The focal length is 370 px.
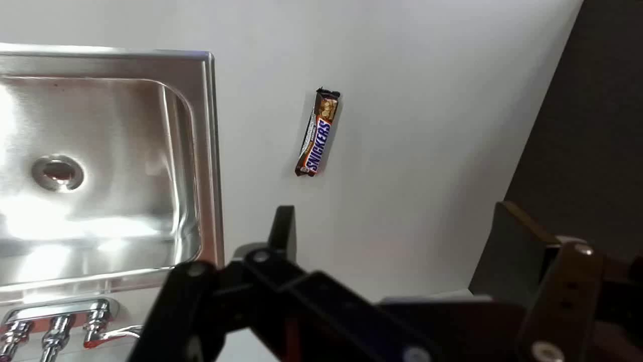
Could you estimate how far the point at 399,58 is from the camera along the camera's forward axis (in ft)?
1.623

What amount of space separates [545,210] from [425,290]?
0.958ft

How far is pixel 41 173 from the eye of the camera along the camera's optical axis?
561 millimetres

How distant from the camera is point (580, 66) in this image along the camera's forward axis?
1.735 feet

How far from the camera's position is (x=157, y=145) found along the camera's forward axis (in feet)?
1.865

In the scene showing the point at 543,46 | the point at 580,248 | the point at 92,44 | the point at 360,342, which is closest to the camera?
the point at 360,342

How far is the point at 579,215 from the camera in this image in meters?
0.539

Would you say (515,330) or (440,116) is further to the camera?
(440,116)

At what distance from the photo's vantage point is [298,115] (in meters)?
0.503

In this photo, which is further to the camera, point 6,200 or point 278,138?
point 6,200

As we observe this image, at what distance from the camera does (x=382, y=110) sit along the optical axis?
530mm

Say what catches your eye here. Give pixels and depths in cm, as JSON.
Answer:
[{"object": "steel sink", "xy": [203, 151], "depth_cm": 49.0}]

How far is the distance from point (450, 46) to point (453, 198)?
0.266 m

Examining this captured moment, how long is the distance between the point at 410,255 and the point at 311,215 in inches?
9.05

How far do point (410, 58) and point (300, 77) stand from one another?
0.498ft

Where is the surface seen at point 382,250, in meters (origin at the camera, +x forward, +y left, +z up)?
(0.676, -0.107, -0.124)

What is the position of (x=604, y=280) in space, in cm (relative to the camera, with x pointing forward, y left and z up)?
(10.5, -8.0, -2.8)

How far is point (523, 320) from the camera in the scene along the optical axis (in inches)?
3.16
